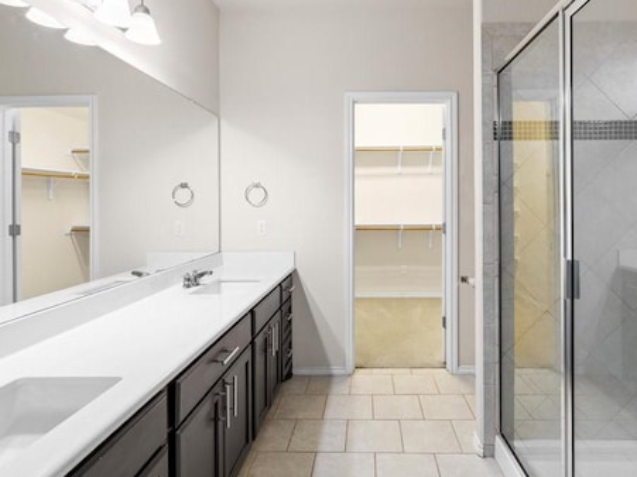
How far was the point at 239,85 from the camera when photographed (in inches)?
135

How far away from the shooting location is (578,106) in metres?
1.41

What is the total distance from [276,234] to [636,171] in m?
2.55

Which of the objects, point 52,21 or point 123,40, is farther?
point 123,40

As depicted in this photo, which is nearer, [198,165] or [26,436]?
[26,436]

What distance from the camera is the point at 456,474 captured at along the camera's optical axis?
2.19 metres

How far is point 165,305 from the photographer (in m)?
2.25

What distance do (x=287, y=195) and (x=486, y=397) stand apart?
1933 millimetres

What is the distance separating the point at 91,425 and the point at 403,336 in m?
3.63

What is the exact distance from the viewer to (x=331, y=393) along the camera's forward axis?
317 centimetres

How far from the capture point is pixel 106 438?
106 centimetres

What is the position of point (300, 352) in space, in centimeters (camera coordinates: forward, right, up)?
(352, -13, -85)

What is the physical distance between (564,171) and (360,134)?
4427mm

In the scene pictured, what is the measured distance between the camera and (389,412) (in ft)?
9.32

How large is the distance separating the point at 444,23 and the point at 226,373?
2821mm

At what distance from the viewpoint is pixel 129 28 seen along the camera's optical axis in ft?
6.93

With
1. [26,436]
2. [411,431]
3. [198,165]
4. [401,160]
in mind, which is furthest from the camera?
[401,160]

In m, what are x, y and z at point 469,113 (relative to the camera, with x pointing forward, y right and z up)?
(3.27, 1.12, 0.93)

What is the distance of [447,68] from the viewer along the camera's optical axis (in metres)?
3.27

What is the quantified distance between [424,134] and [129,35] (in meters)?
4.25

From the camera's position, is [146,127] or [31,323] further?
[146,127]

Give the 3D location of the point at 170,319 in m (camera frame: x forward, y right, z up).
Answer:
(1.96, -0.60, -0.33)

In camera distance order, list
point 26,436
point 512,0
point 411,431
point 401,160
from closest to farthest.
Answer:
point 26,436
point 512,0
point 411,431
point 401,160
